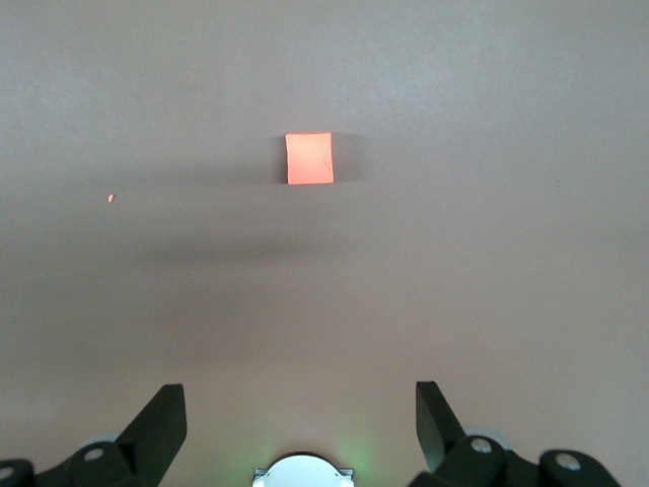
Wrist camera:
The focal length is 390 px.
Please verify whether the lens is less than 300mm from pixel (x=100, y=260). No.
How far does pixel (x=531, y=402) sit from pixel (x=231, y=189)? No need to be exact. 623mm.
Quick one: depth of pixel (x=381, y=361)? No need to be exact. 660mm.
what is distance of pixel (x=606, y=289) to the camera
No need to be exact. 616mm.
